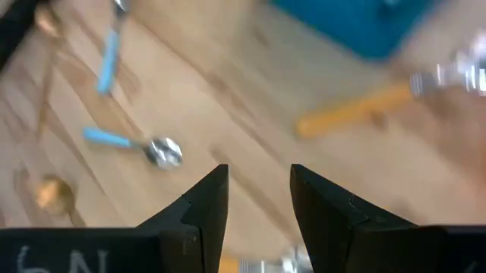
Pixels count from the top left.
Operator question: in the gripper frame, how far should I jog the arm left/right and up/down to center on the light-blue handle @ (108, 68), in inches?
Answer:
7.5 inches left, 0.9 inches up
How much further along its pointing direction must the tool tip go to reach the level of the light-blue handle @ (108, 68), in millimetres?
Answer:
244 millimetres
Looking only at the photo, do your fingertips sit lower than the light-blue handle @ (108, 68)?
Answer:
yes
